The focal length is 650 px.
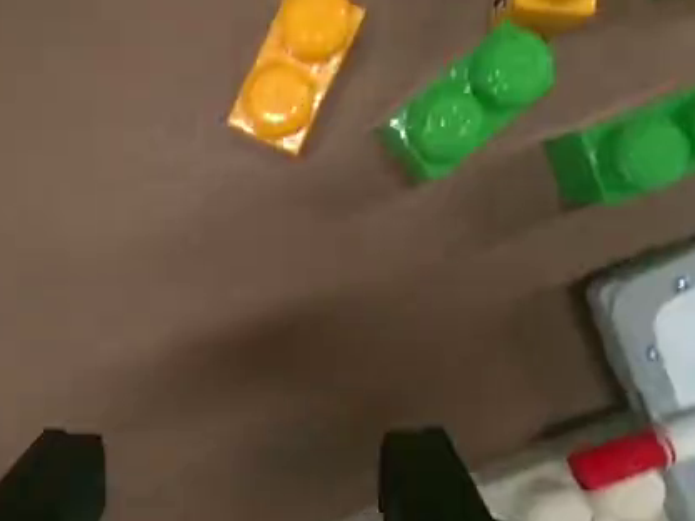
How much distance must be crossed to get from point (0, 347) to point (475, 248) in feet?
0.73

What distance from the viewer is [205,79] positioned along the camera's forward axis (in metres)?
0.28

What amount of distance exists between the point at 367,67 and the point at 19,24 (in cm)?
15.7

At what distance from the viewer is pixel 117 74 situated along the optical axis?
277mm

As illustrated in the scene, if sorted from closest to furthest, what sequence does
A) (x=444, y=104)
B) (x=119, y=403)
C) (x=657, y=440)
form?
(x=444, y=104)
(x=657, y=440)
(x=119, y=403)

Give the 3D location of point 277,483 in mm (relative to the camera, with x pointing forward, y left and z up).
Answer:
(301, 33, -104)

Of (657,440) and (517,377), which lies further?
(517,377)

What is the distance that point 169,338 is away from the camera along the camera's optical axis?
29.1 centimetres

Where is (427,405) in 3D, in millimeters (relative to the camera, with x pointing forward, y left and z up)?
(302, -36, -66)

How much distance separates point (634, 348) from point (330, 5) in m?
0.18

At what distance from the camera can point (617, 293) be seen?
269 millimetres

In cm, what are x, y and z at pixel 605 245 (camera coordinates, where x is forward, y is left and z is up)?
(30.0, -11.5, 0.7)

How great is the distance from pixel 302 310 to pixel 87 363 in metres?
0.10

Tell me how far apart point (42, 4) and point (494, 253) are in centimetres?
23.1

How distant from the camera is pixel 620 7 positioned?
290 mm

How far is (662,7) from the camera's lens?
0.955ft

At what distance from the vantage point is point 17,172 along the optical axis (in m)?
0.28

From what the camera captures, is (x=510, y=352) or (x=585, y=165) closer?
(x=585, y=165)

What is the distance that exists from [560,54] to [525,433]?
17.2cm

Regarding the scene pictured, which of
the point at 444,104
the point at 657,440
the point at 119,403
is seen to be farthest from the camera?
the point at 119,403

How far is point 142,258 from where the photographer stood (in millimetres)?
286

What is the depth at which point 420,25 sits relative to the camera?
11.20 inches

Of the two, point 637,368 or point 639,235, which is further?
point 639,235
